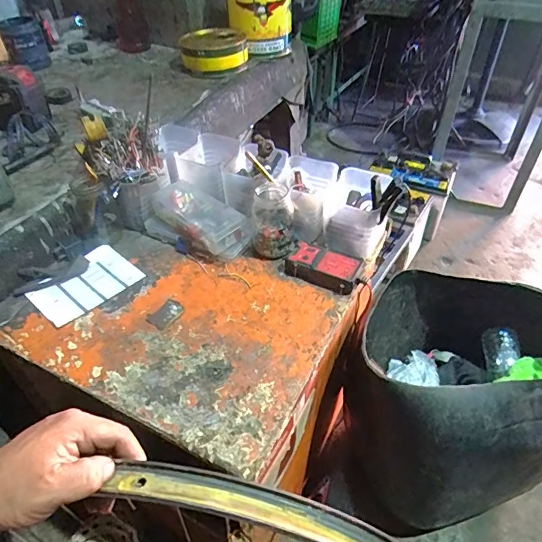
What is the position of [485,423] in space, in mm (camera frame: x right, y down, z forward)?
(292, 207, 598)

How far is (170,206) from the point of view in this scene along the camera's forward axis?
2.397 ft

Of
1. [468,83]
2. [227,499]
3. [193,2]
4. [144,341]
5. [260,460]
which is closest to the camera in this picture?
[227,499]

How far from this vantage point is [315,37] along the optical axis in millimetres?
1635

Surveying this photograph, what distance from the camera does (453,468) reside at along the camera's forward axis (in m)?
0.64

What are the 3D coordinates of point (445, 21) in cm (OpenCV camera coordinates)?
(60.3, -86.3, 151.5)

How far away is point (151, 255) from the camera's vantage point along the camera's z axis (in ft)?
2.29

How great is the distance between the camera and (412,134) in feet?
6.42

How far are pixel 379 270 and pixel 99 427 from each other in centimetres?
78.5

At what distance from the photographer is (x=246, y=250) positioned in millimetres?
699

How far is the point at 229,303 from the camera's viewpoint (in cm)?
62.0

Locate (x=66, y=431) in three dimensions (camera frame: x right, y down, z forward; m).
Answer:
(-0.168, 0.132, 0.361)

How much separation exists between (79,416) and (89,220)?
416mm

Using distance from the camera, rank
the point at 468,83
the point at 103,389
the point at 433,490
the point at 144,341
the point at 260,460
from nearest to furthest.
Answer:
the point at 260,460, the point at 103,389, the point at 144,341, the point at 433,490, the point at 468,83

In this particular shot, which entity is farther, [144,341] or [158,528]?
[158,528]

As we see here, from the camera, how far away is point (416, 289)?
817 millimetres

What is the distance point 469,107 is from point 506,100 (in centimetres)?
30.2

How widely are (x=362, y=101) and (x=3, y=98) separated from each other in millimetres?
1718

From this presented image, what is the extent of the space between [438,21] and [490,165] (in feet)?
2.00

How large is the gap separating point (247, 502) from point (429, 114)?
6.453 ft

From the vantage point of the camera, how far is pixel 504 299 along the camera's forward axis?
778 mm

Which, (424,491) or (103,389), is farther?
(424,491)

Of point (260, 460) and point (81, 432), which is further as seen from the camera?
point (260, 460)
